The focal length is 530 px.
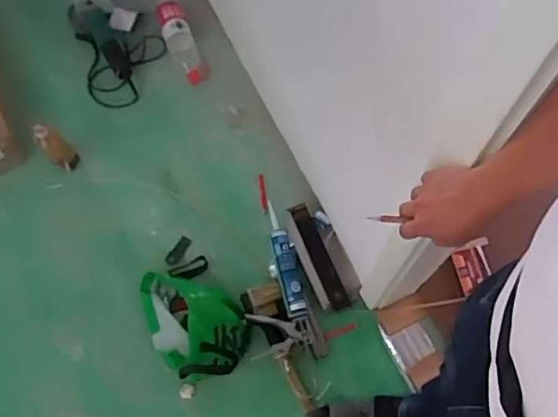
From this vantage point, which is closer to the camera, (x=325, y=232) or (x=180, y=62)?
(x=325, y=232)

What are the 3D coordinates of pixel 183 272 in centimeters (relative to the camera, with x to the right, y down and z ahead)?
(-26.2, 18.5, 150.2)

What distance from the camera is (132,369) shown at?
4.853 feet

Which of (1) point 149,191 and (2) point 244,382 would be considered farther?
(1) point 149,191

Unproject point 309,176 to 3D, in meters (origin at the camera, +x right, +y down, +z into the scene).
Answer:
(0.088, -0.084, 1.501)

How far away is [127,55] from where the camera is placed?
5.960 feet

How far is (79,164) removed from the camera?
65.32 inches

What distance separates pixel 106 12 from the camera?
1889 millimetres

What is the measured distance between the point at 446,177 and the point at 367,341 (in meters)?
0.873

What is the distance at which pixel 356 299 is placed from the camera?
4.916 feet

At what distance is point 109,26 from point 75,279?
0.862 meters

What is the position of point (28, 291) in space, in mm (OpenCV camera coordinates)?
(-744, 256, 1637)

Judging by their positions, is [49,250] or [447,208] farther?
[49,250]

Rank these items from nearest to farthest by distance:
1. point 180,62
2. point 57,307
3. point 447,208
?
1. point 447,208
2. point 57,307
3. point 180,62

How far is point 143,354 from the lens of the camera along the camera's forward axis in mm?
1510

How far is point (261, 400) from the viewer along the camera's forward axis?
1.438 meters

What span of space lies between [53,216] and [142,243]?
0.275m

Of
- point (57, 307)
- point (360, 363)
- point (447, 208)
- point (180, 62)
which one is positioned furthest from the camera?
point (180, 62)

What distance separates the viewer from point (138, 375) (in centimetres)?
146.5

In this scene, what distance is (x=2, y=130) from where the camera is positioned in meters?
1.622

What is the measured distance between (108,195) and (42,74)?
18.75 inches

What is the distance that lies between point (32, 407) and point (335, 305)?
2.934 feet

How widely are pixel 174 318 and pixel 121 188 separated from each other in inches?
17.55
